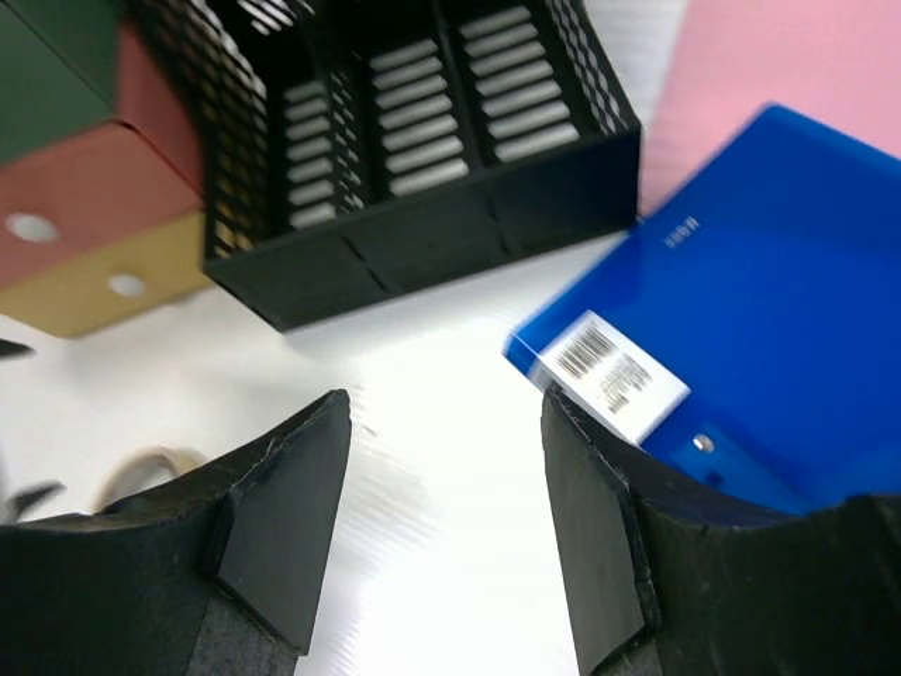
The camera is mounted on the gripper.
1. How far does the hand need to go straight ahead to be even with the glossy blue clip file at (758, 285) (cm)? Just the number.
14.1
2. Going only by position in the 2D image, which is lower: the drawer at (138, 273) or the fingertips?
the fingertips
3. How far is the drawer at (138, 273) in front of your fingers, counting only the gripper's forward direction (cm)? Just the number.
19.6
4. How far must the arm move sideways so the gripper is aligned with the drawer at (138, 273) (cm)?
22.3 left
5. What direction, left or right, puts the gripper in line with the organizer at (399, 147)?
left
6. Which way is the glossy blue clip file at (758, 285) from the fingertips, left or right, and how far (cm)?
17.2 right
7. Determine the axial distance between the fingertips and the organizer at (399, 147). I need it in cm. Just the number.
30.3
